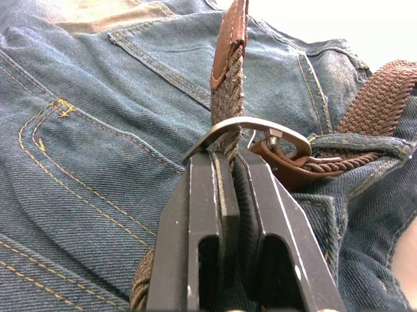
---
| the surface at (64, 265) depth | 10.3 centimeters |
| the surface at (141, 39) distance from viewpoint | 24.7 centimeters |
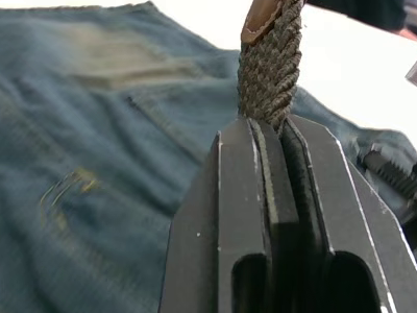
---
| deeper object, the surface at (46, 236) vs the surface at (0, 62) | the surface at (0, 62) |
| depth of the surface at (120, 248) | 20.1 centimeters |
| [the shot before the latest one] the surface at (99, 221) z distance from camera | 11.5 centimeters |
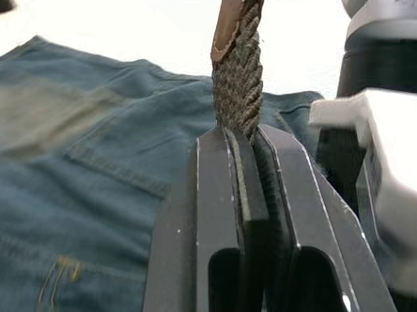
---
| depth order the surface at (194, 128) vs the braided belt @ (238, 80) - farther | the surface at (194, 128) |
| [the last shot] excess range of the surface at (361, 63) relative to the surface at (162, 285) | 8.5 centimeters |
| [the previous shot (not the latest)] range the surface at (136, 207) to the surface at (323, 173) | 17.0 centimeters |
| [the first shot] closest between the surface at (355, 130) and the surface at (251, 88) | the surface at (355, 130) |
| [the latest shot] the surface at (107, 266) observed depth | 21.7 centimeters |
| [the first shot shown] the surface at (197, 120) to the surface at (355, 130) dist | 9.8 centimeters |
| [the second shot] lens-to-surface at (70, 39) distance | 41.4 centimeters |
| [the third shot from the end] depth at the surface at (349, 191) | 10.6 centimeters |
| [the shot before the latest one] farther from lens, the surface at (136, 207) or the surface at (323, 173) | the surface at (136, 207) |
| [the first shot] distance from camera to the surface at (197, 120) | 17.5 centimeters |
